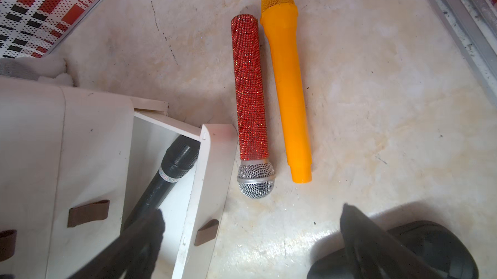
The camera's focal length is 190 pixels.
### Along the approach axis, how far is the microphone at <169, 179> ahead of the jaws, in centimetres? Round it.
15cm forward.

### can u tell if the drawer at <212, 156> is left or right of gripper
Left, judging by the image.

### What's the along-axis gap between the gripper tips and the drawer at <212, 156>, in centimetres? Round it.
Close to 13cm.

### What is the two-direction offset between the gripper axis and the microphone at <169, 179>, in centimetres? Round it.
It's 13cm to the left and 12cm down.

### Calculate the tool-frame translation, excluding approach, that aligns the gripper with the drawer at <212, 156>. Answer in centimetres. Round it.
It's 5cm to the left and 6cm down.

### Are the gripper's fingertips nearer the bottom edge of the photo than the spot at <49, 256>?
No.

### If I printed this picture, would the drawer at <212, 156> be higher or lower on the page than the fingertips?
In the picture, the drawer at <212, 156> appears higher than the fingertips.

